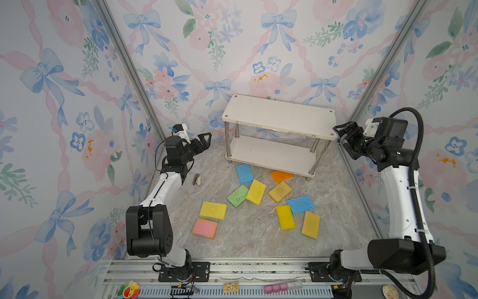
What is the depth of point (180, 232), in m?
0.859
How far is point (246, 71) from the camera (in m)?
0.927
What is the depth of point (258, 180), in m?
1.021
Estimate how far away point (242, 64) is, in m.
0.904
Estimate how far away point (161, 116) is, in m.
1.121
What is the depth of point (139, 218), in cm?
44.8
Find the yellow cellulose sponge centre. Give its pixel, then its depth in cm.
(255, 194), 95.7 cm
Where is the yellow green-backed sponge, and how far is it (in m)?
(310, 228), 0.853 m
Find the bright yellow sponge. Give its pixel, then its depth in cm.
(285, 214), 90.9 cm
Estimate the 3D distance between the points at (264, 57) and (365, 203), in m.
0.899
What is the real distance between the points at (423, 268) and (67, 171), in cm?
96.1
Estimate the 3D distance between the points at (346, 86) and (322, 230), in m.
0.745
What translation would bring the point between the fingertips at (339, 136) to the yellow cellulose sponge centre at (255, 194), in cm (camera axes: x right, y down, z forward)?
-31.8, 27.1, 22.0
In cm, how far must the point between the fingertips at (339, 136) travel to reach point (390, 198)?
33.0
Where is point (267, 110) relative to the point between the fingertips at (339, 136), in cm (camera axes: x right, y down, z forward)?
-26.6, -13.8, 14.0
